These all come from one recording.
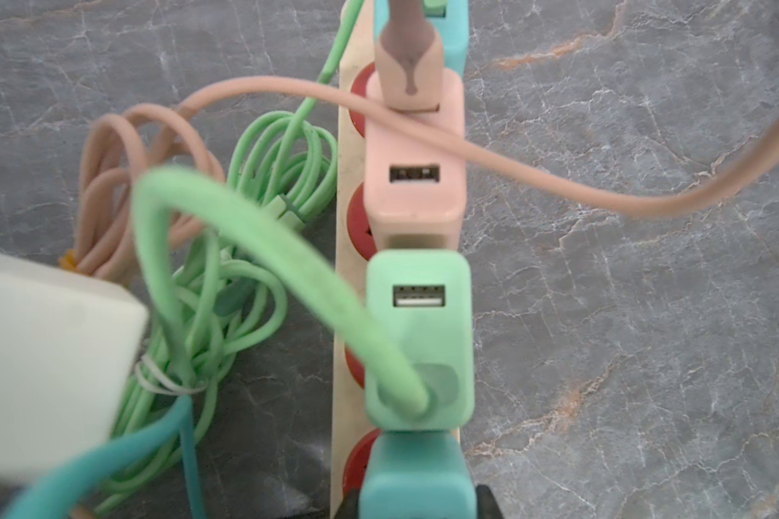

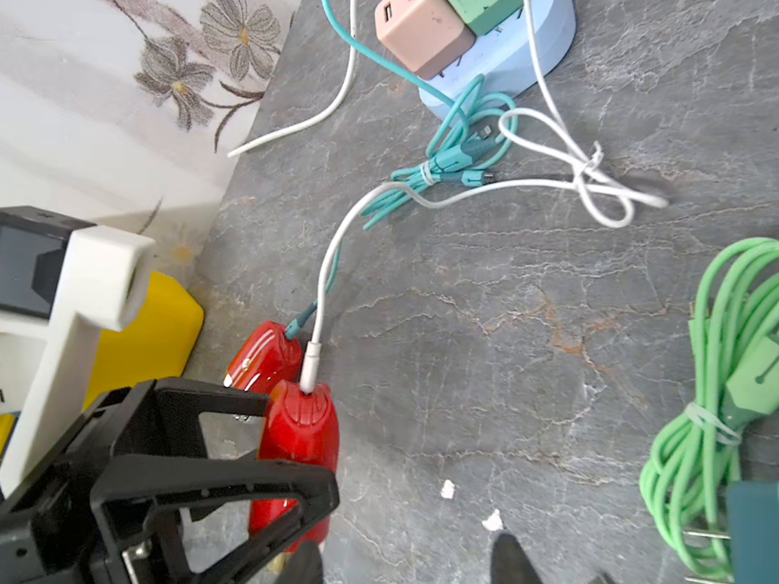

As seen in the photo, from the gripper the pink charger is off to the right.
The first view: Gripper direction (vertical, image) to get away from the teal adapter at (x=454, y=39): down.
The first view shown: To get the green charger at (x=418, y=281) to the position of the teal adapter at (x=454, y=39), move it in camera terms 9 mm to the right, 55 mm up and 6 mm forward.
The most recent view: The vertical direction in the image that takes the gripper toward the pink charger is up.
